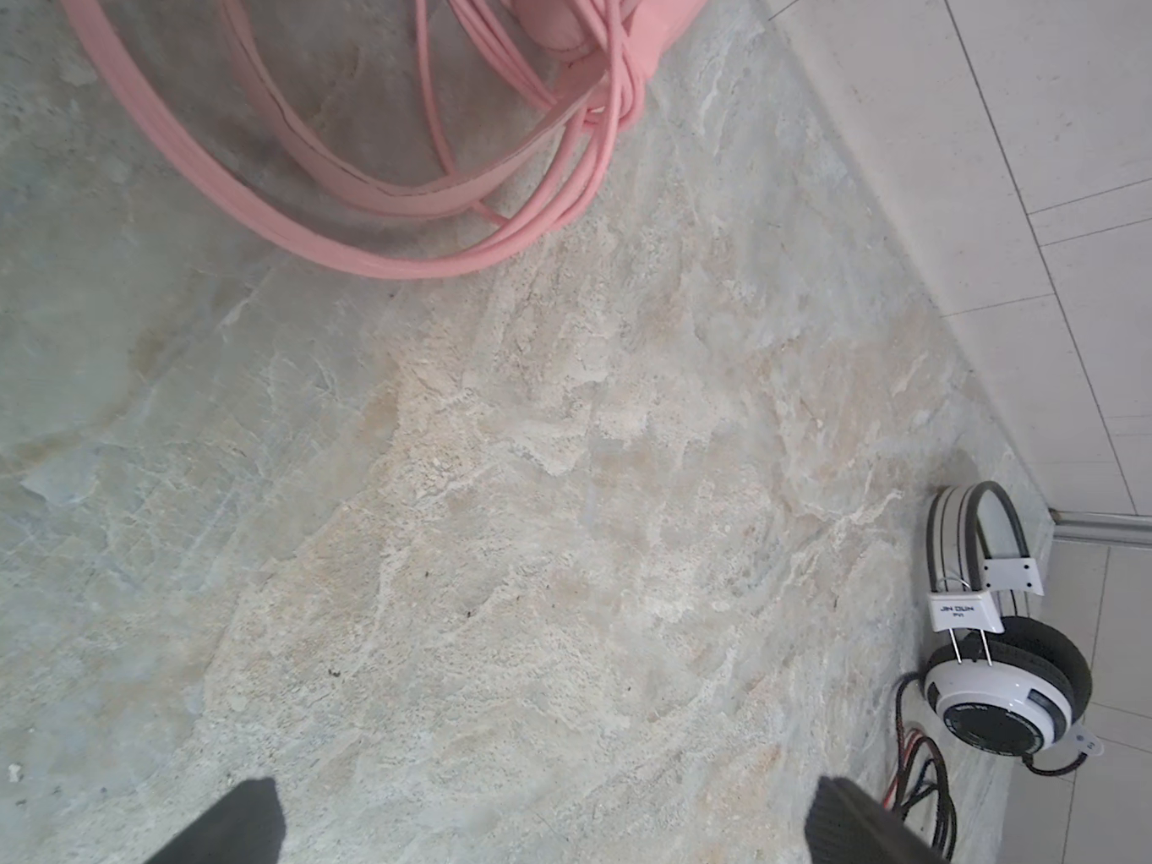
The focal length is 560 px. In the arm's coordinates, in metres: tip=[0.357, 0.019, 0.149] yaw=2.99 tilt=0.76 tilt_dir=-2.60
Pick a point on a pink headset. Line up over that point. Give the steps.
Pink headset: at (603, 0)
Where the gripper would land: (311, 628)
Offset right in the image ≈ 0.071 m
Offset up in the image ≈ 0.196 m
Image right, in the arm's axes = (cos(yaw), sin(yaw)) = (cos(2.99), sin(2.99)) = (-0.989, 0.151)
Image up, in the arm's axes = (-sin(yaw), cos(yaw)) = (-0.151, -0.989)
Move = offset right * image right + offset up * image up = 0.071 * (-0.989, 0.151) + 0.196 * (-0.151, -0.989) = (-0.100, -0.183) m
Target = tip + move = (0.357, 0.019) + (-0.100, -0.183) = (0.257, -0.164) m
Length of the move = sqrt((-0.100)^2 + (-0.183)^2) = 0.209 m
Lined up before moving (within 0.02 m)? 0.209 >= 0.02, so no
